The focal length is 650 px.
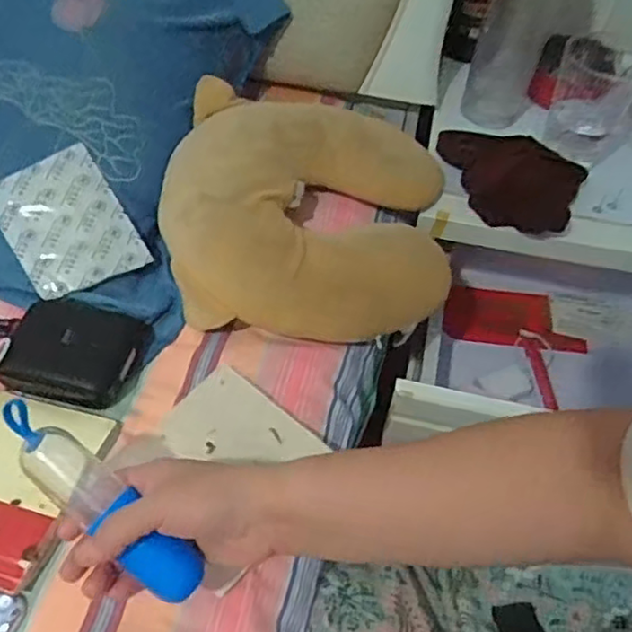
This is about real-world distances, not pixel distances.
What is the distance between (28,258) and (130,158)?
0.439ft

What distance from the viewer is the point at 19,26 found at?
636 mm

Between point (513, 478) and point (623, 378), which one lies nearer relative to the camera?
point (513, 478)

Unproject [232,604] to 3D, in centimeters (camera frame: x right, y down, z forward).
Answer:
(-5.7, 19.5, 44.3)

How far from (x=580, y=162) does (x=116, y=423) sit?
1.820 ft

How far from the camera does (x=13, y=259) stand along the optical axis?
0.589 metres

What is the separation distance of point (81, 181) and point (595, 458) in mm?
480

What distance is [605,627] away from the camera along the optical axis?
19.04 inches

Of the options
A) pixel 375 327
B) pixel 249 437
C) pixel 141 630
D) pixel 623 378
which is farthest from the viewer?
pixel 623 378

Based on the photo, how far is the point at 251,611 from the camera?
0.448 metres

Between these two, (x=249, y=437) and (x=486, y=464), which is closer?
(x=486, y=464)

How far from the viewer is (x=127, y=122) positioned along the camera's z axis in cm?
63.1

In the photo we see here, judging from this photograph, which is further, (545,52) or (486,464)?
(545,52)

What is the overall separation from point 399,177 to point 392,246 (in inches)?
4.22

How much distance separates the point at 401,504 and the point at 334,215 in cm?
37.2

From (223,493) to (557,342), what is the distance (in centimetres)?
57.1

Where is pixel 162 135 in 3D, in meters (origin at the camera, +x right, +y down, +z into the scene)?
(-0.155, -0.182, 0.660)

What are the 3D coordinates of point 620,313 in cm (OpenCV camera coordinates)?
(39.1, -0.3, 84.0)

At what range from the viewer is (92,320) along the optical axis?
22.52 inches

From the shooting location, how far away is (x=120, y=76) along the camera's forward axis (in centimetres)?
64.1

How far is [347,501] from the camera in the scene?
0.379 m

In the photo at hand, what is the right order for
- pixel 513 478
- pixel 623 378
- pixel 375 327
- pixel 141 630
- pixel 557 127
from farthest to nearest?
1. pixel 623 378
2. pixel 557 127
3. pixel 375 327
4. pixel 141 630
5. pixel 513 478

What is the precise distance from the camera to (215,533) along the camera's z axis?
37.9 cm
